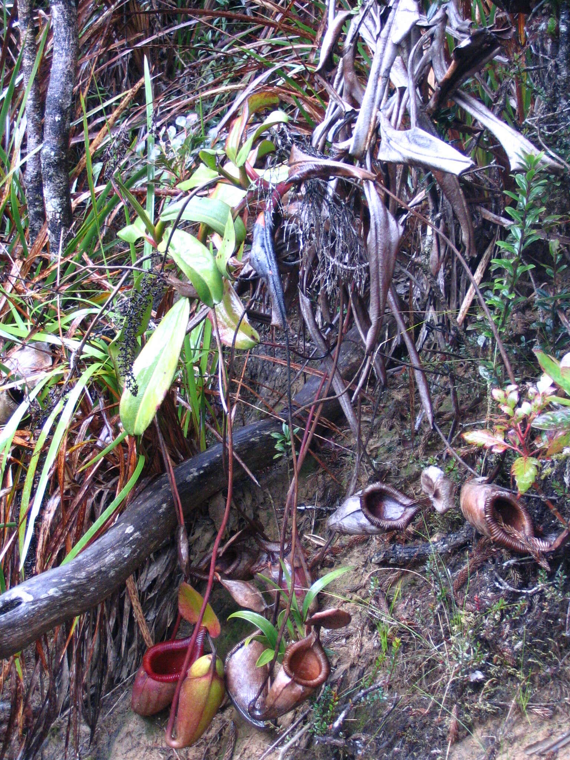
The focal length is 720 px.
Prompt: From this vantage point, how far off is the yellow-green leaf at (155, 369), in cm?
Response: roughly 99.7 cm

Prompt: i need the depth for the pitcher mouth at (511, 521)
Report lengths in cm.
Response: roughly 96.2 cm

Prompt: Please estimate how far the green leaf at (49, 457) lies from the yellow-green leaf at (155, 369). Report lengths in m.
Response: roughly 0.282 m

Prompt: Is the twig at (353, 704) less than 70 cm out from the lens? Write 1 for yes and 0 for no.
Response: 0

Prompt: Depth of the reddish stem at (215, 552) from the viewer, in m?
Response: roughly 1.043 m

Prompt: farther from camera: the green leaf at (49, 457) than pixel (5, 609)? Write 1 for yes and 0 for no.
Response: 1

